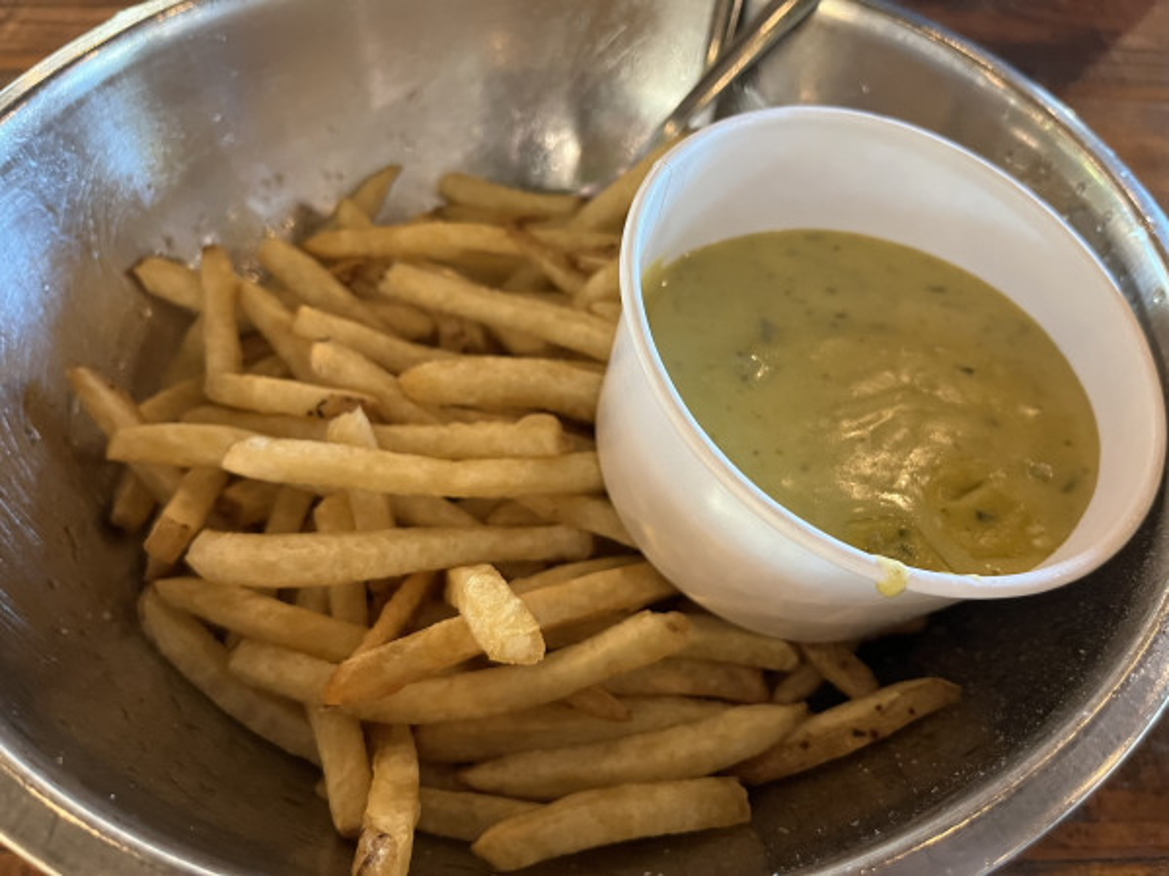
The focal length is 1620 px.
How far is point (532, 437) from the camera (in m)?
0.271
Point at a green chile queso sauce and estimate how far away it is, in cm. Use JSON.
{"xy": [881, 394], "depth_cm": 27.2}
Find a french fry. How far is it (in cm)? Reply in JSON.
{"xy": [371, 553], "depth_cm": 26.2}
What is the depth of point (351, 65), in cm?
34.3
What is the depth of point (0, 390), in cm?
28.7
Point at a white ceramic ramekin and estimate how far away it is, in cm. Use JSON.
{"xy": [893, 209], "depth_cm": 29.2}
